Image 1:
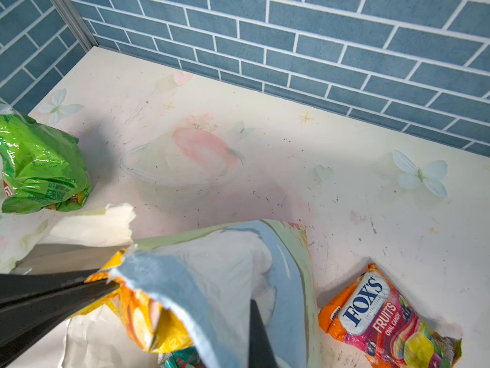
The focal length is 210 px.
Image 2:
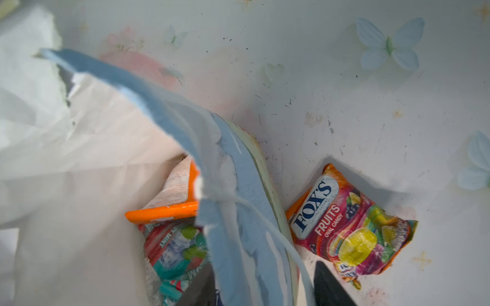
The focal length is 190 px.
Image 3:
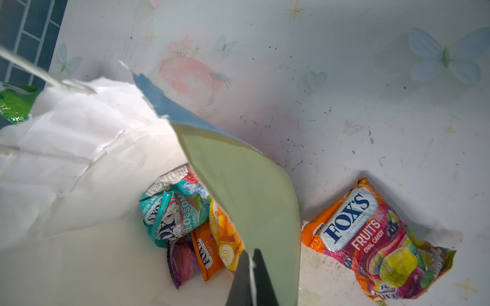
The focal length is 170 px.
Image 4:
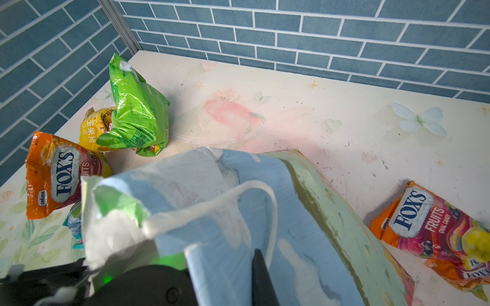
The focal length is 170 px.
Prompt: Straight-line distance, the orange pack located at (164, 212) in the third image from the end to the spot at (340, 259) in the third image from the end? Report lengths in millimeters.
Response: 217 mm.

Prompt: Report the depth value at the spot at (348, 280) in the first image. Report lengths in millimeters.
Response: 349 mm.

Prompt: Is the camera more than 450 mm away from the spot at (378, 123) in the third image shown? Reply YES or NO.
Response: NO.

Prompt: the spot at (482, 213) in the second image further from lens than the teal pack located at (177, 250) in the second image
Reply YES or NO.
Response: YES.

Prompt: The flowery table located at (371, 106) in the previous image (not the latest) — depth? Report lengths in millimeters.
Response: 288 mm.

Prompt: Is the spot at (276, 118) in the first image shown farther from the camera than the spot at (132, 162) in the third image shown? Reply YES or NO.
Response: YES.

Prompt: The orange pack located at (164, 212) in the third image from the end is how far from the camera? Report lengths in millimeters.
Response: 205 mm.

